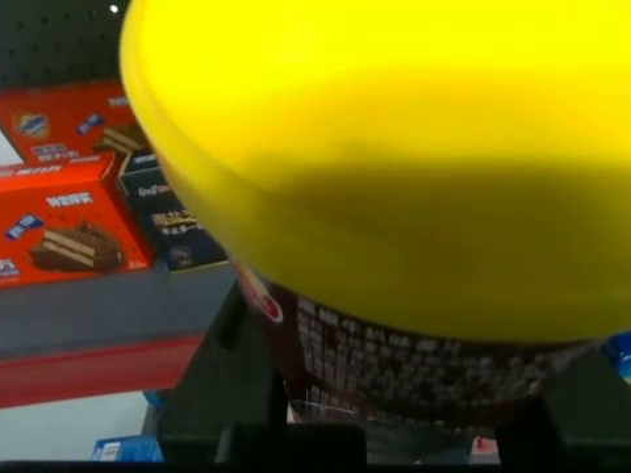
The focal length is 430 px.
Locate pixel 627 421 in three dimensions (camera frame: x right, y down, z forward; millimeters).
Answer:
(49, 29, 65)

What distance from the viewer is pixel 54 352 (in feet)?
1.158

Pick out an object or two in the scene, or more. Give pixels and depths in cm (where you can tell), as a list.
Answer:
- yellow plastic lid [452, 171]
- grey metal shelf [57, 322]: 37.3 cm

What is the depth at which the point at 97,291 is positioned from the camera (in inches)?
15.41

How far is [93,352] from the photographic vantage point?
351mm

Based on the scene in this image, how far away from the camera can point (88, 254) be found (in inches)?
15.25

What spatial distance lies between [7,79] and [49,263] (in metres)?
0.251

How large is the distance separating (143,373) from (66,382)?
6.2 cm

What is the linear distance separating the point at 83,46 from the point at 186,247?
27.6 centimetres

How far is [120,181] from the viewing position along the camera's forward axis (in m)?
0.328

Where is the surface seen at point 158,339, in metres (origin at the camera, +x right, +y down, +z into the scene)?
(-0.124, 0.082, 0.349)

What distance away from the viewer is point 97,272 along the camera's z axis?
0.402 metres

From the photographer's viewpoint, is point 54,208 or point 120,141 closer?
point 54,208

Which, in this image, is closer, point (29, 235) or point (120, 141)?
point (29, 235)

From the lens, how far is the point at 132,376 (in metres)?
0.355

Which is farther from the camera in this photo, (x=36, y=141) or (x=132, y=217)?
(x=36, y=141)

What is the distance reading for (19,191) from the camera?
0.342 m

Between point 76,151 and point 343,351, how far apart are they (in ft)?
1.816
